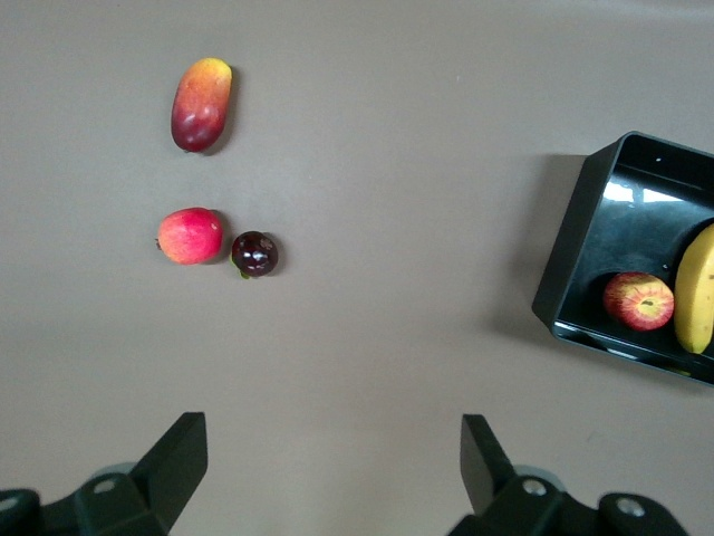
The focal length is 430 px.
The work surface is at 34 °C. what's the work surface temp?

The work surface is at 34 °C.

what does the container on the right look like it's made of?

It looks like shiny black plastic.

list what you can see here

A mango, a pinkish-red round fruit, a small dark purple round fruit, and a black tray holding an apple and a banana, plus two black gripper fingers at the bottom edge.

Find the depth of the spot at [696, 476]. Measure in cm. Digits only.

60.7

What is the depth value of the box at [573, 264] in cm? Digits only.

49.1

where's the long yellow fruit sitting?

in the black tray, next to the apple

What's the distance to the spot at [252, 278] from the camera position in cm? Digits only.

61.1

